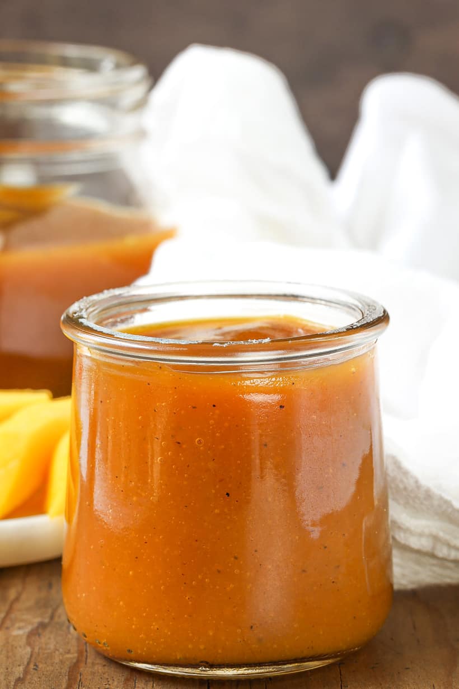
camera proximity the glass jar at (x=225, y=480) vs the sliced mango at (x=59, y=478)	The glass jar.
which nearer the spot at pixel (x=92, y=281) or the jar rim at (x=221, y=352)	The jar rim at (x=221, y=352).
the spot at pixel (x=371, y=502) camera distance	312 millimeters.
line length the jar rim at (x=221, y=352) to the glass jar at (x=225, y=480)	27 millimeters.
